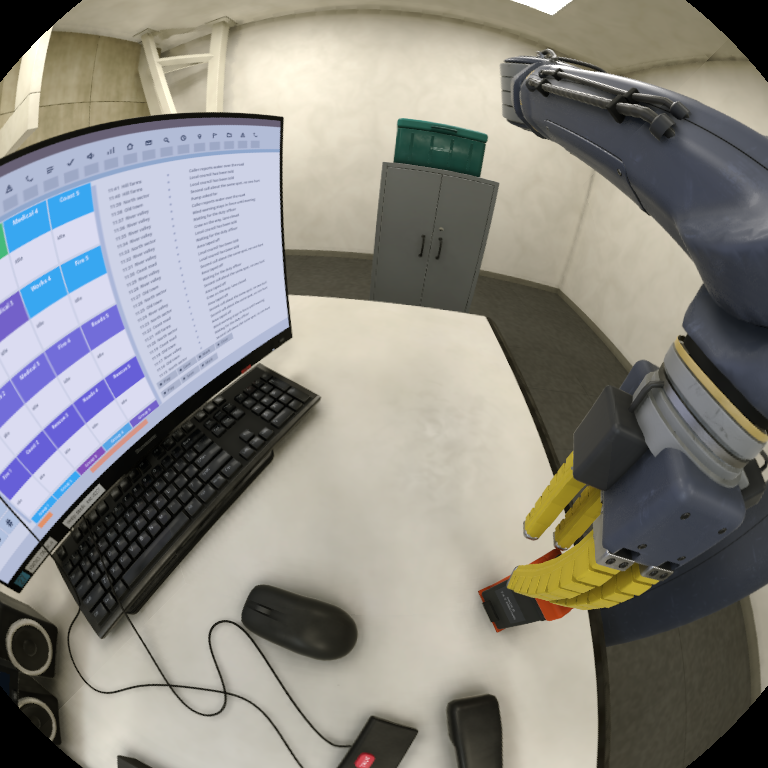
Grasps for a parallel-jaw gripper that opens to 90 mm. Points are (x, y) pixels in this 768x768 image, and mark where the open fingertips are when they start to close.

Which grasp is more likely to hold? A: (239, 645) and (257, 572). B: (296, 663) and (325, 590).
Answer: B

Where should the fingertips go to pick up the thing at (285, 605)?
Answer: [[287, 658], [312, 589]]

